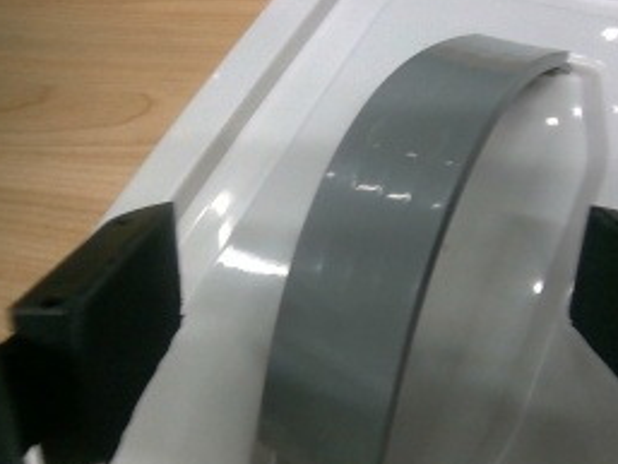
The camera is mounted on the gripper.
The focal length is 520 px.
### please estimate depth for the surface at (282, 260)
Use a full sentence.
The z-distance from the camera to the surface at (282, 260) is 5.4 inches.

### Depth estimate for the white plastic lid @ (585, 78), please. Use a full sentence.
Relative to the camera, the white plastic lid @ (585, 78) sits at a depth of 5.7 inches.

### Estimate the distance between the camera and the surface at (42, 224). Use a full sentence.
Along the camera's viewing axis, the surface at (42, 224) is 6.3 inches out.

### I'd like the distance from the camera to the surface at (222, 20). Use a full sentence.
The surface at (222, 20) sits 7.3 inches from the camera.

